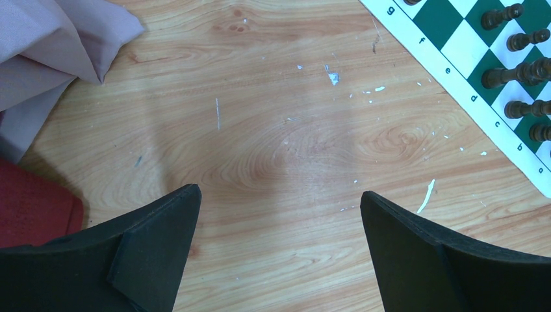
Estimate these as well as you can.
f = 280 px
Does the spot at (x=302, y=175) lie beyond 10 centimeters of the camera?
Yes
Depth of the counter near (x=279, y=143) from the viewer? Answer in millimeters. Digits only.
218
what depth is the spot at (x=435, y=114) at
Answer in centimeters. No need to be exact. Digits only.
25
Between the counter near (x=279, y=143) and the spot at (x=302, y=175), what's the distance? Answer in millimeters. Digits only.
31
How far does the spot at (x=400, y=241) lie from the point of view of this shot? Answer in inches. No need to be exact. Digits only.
4
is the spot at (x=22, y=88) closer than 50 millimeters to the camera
No
